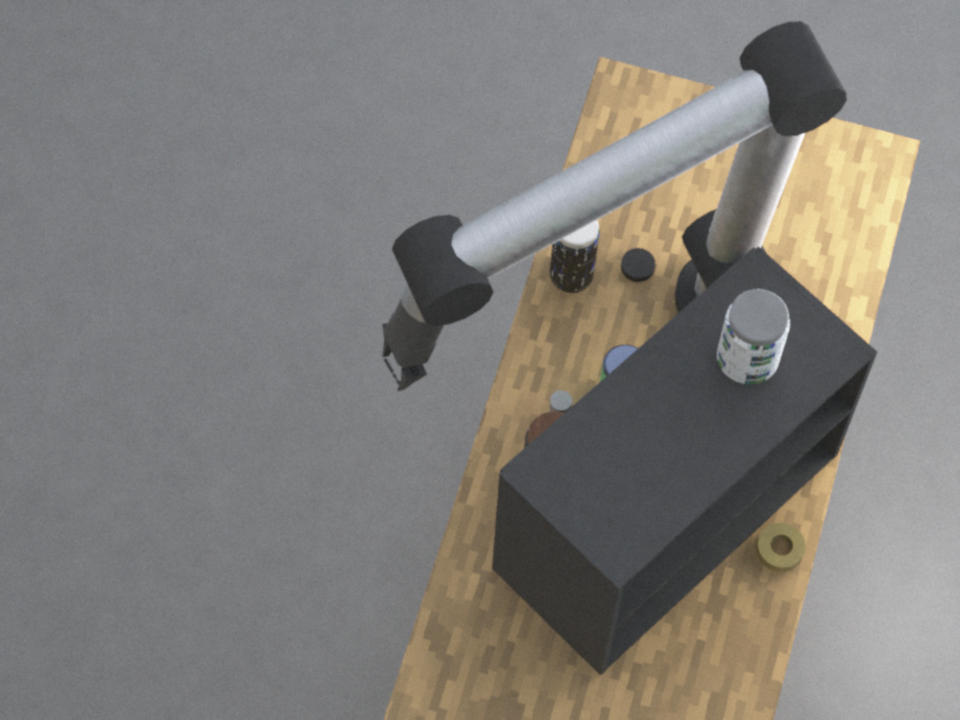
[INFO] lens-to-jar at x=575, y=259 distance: 3.6 m
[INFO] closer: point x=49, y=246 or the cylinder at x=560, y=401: The cylinder at x=560, y=401
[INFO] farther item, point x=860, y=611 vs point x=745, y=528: Point x=860, y=611
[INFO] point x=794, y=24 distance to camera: 3.1 m
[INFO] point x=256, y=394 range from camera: 4.3 m
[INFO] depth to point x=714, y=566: 3.5 m
